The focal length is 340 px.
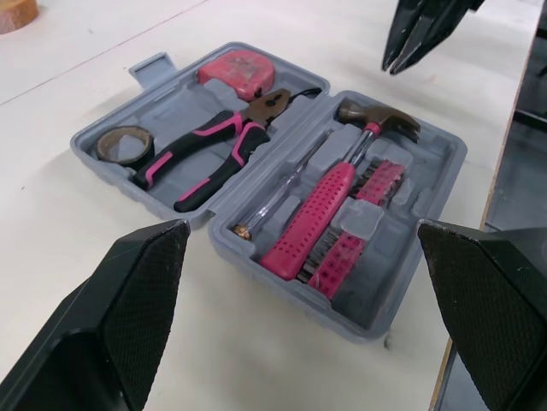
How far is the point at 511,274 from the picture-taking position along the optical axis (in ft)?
0.21

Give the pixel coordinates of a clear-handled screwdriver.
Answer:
(275, 198)

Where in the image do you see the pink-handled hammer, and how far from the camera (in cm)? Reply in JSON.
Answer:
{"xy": [320, 211], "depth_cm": 22.6}

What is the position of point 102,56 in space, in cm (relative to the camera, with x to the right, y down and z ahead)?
(-17.8, -15.4, 34.7)

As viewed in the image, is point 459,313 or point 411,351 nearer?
point 459,313

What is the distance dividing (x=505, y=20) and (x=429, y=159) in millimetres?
354

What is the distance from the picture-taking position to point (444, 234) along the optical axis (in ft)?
0.29

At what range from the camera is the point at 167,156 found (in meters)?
0.24

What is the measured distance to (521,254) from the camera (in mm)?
70

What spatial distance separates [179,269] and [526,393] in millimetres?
81

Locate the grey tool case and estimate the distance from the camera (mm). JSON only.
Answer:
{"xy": [154, 69], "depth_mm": 292}

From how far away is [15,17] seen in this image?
36.4 centimetres

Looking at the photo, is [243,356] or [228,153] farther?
[228,153]

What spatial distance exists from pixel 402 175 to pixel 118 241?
0.729 feet

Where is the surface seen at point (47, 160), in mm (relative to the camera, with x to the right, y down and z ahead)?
(-172, -33, 253)

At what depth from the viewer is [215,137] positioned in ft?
0.87

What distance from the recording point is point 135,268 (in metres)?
0.07

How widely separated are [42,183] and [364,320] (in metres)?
0.24

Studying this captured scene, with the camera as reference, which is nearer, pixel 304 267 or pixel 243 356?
pixel 243 356

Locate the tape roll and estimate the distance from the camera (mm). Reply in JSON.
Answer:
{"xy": [122, 143], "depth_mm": 258}

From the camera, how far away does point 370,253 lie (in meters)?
0.22
